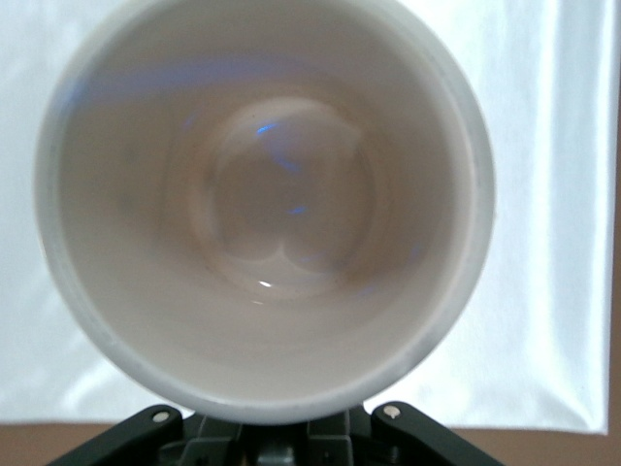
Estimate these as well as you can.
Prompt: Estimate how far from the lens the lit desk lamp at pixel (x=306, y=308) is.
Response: I don't see a lit desk lamp.

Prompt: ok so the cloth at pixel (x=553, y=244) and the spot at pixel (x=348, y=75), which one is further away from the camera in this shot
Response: I'd go with the cloth at pixel (x=553, y=244).

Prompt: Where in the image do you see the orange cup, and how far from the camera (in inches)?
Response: There isn't an orange cup in this view.

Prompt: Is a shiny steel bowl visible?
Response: No.

